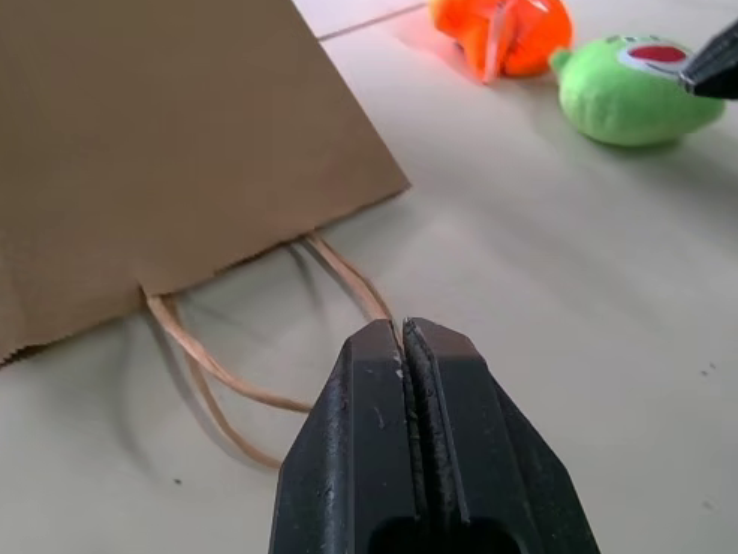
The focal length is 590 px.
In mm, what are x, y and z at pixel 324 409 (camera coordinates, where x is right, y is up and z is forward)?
(-6, -16, 71)

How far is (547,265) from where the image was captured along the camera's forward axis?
10.88 inches

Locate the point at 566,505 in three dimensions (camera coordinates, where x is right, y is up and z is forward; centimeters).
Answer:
(2.1, -2.4, 6.2)

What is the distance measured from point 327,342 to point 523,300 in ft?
0.293

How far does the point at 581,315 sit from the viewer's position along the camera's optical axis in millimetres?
258

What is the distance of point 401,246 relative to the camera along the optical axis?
272mm

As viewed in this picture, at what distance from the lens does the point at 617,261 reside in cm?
28.6

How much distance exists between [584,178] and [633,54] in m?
0.078

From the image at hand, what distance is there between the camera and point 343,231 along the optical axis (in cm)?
27.4

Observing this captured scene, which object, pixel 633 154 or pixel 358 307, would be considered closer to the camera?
pixel 358 307

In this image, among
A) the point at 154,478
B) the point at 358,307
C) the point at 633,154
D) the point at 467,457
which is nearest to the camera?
the point at 467,457

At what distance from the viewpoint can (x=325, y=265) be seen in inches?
10.15

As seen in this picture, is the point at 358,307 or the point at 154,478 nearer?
the point at 154,478

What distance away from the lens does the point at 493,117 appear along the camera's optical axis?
35.7cm

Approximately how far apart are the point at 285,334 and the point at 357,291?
0.125 feet

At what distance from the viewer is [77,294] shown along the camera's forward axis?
20.3 centimetres

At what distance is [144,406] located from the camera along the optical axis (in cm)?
20.0

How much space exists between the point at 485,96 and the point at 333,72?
116mm

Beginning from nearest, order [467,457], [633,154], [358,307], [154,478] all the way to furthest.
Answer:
[467,457], [154,478], [358,307], [633,154]

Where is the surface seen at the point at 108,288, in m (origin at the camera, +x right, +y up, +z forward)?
(-0.095, -0.004, 0.209)

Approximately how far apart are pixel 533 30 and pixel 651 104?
0.098m

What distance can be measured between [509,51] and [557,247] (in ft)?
0.540

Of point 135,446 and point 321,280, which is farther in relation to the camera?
point 321,280
